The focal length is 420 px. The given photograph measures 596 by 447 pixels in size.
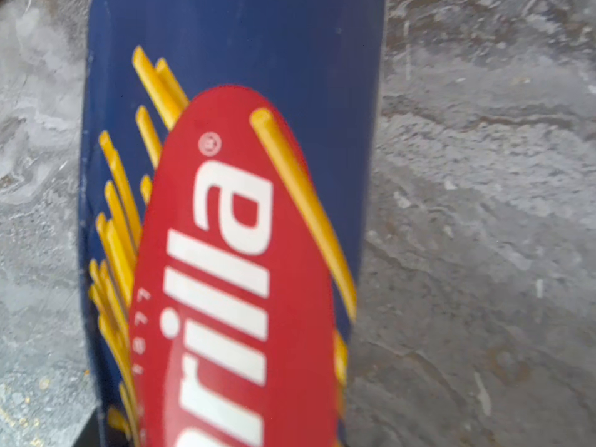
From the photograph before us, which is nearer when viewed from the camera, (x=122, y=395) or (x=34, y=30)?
(x=122, y=395)

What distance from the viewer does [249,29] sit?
6.9 cm

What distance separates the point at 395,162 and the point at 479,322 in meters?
0.062

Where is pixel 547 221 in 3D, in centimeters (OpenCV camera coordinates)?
(9.1, -0.2, 18.7)

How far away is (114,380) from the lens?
6.4 centimetres

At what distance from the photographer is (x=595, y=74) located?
0.654ft

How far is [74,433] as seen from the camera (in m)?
0.154

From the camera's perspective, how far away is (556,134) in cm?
19.3

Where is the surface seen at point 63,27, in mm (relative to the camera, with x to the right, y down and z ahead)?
(-113, -90, 177)

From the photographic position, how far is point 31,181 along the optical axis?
0.165 m

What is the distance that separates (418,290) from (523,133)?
7.4cm

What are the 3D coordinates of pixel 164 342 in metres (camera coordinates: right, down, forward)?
(-0.019, 0.015, 0.057)

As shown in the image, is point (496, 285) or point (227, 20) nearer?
point (227, 20)

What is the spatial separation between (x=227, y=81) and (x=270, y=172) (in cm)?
1.6

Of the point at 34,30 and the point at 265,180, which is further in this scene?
the point at 34,30

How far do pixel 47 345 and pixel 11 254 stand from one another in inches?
1.57

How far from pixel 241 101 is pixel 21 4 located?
19.1 centimetres

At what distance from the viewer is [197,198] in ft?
0.195

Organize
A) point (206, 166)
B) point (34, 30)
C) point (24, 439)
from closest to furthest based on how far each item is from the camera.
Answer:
point (206, 166) < point (24, 439) < point (34, 30)

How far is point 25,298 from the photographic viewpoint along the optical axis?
158 millimetres

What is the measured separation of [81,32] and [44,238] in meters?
0.094

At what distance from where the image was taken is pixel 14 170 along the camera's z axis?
0.540 feet

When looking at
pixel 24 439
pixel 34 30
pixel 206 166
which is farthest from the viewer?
pixel 34 30
